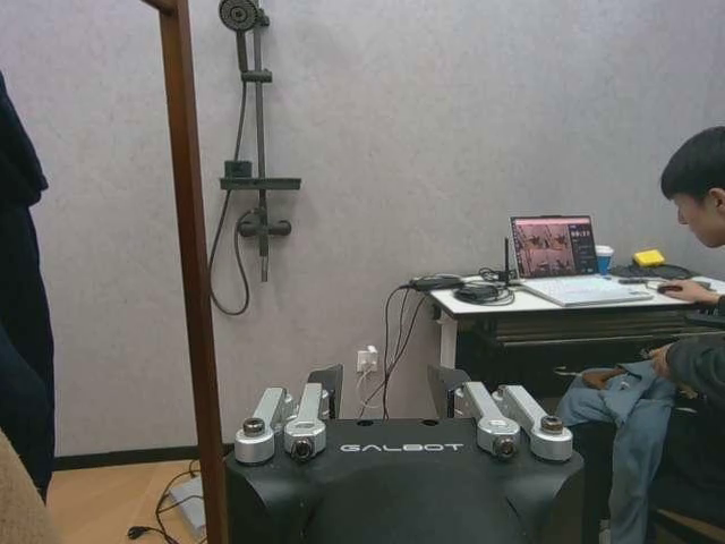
- Estimate depth: point <179, 176>. No need to be exact.
- Around 3 feet
- What distance is there between point <614, 289> and point <591, 48>? No need to be exact.
- Around 3 feet
- Need depth of point <614, 289> from the camera. No need to be exact.
- Around 5 feet
- camera to point <147, 257> distance pls
No need to be exact.
- Around 5 feet
- How far away from the viewer does point <77, 329> sit? No need to be exact.
- Around 6 feet
